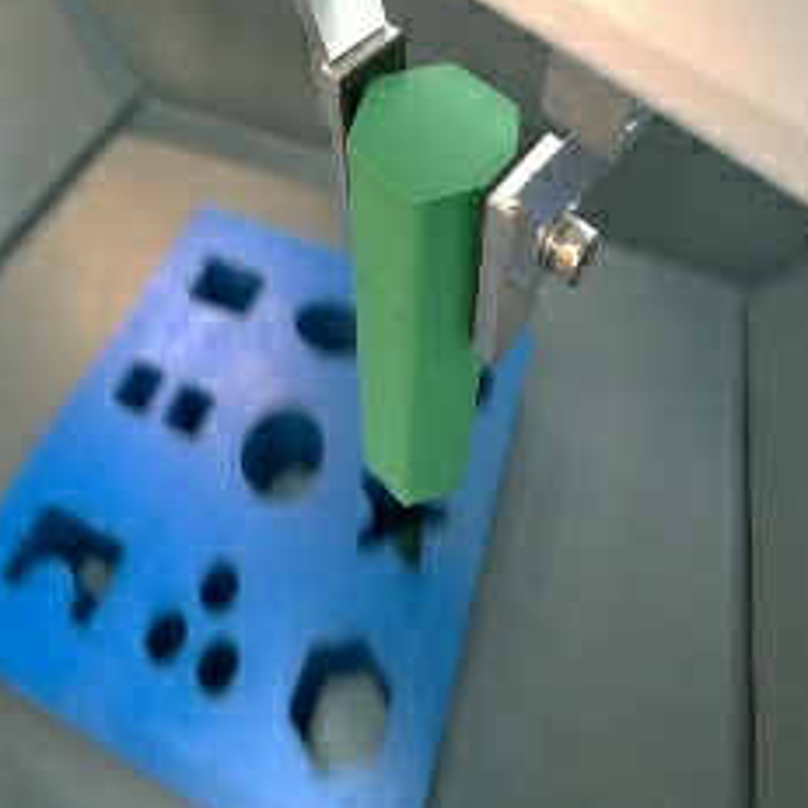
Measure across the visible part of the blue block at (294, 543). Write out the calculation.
Real size ≈ 22.5 cm
Endpoints: (58, 421), (462, 630)
Size in pixels = √((462 − 58)² + (630 − 421)²) = 455 px
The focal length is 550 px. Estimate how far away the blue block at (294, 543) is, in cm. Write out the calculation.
Depth = focal length × real size / size in pixels = 550 × 22.5 / 455 = 27.2 cm
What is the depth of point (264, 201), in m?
0.45
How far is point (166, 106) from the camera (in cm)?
50.7
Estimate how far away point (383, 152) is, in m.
0.12
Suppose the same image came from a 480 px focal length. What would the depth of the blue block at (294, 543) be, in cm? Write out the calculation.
Depth = focal length × real size / size in pixels = 480 × 22.5 / 455 = 23.7 cm
